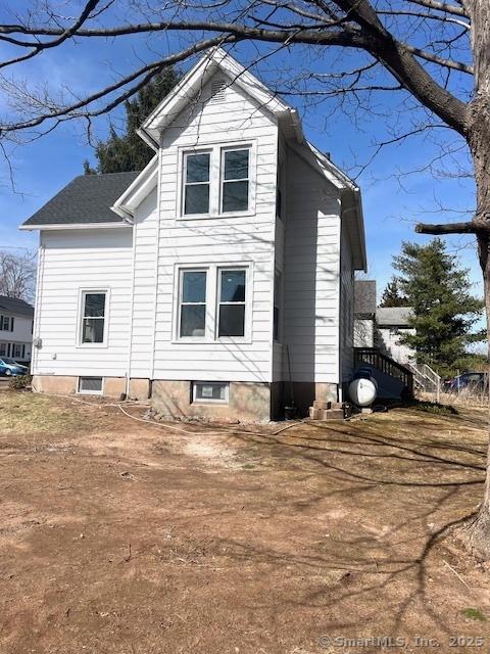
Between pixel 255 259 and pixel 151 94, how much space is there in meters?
22.1

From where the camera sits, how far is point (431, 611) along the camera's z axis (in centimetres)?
356

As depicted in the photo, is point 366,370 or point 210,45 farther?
point 366,370

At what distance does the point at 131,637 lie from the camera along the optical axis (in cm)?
320

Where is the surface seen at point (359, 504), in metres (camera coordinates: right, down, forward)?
(1.31, 2.02, 6.04)

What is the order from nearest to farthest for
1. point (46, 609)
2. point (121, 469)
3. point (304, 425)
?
point (46, 609) < point (121, 469) < point (304, 425)

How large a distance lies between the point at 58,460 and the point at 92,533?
3472mm

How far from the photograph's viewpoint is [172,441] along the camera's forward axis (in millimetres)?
9562

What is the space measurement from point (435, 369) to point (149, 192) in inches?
827

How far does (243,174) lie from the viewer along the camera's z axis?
39.7 feet

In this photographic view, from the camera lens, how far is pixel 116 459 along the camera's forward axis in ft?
27.0

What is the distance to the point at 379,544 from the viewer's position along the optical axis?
4.80 metres

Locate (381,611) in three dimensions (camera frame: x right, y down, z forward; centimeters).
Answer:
(91, 190, 353)

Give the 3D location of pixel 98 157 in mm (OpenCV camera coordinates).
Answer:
(-9230, -10645, 33281)

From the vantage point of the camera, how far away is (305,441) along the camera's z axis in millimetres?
9453

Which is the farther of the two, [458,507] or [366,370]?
[366,370]

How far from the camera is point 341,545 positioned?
4754 millimetres

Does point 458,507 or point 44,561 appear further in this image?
point 458,507

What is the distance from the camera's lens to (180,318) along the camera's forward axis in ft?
39.6

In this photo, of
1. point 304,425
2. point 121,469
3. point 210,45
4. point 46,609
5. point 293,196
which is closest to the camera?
point 46,609

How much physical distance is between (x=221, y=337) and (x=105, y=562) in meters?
7.65

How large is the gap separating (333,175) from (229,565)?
10.1m

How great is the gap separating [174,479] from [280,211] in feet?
24.4
